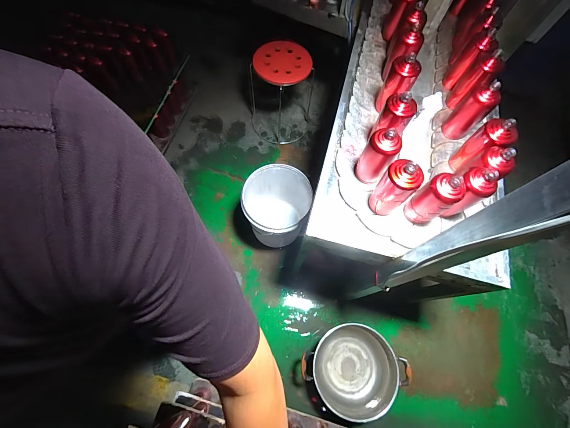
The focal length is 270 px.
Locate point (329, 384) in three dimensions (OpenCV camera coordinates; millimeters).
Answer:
(183, 700, 1108)

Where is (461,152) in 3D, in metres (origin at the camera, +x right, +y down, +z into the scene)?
(0.540, -0.187, 0.822)

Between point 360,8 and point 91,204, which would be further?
point 360,8

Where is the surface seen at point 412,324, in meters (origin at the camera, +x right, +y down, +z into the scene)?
(0.608, 0.531, 1.289)

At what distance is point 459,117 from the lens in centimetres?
83.4

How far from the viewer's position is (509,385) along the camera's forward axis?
1261mm

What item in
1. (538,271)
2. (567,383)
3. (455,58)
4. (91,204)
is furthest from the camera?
(538,271)

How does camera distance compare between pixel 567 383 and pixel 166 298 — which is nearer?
pixel 166 298

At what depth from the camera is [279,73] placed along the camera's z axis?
1.382 meters

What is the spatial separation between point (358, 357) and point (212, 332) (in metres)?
1.160

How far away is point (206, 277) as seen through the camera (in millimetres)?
195

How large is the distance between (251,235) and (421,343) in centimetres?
100.1

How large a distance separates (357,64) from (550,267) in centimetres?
151.3

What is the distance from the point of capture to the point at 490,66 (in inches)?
31.99

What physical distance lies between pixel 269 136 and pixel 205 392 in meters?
1.415

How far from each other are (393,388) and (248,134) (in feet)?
4.954

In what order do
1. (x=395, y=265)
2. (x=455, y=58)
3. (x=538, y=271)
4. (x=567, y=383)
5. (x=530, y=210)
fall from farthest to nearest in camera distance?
(x=538, y=271)
(x=567, y=383)
(x=455, y=58)
(x=395, y=265)
(x=530, y=210)

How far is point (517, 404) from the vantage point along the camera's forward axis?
4.039 ft

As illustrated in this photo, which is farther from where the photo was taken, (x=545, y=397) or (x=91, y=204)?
(x=545, y=397)

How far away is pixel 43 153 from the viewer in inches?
4.49

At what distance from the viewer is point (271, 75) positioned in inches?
54.60

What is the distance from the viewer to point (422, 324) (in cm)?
127.1

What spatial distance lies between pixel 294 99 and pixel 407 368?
5.407 ft
